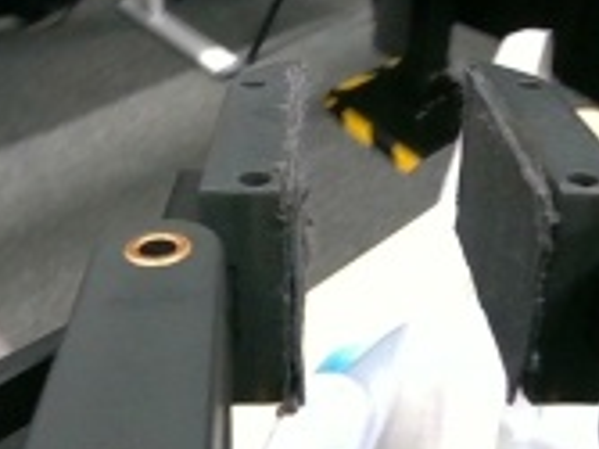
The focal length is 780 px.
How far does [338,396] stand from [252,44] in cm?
194.6

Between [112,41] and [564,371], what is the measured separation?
2213mm

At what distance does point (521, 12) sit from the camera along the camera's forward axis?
1.610 m

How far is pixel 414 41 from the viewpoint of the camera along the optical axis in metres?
1.701

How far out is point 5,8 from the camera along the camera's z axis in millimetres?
2186

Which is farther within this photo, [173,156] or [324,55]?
[324,55]

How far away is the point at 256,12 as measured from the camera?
2.297 metres

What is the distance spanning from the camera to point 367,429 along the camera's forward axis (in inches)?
8.88

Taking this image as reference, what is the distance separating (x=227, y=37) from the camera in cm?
219.0

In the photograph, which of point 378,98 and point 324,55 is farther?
point 324,55

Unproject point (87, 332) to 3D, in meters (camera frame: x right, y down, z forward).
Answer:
(-0.017, 0.009, 0.065)

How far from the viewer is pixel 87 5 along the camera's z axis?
2.308m

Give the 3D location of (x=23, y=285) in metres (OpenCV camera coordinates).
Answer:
(-0.518, 0.112, 1.500)

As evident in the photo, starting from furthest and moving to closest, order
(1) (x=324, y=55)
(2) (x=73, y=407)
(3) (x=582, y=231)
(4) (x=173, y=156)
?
(1) (x=324, y=55), (4) (x=173, y=156), (3) (x=582, y=231), (2) (x=73, y=407)

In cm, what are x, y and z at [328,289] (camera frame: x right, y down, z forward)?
(2.2, 4.8, 60.3)

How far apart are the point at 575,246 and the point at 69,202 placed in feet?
5.496

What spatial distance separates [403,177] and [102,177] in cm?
67.0

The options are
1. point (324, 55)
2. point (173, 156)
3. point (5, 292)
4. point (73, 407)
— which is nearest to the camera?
point (73, 407)

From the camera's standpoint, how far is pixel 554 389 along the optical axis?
9.1 cm

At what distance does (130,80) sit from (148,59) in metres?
0.113

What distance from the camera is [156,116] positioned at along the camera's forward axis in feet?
6.248

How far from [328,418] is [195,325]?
17.1 centimetres

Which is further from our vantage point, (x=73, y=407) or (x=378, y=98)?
(x=378, y=98)
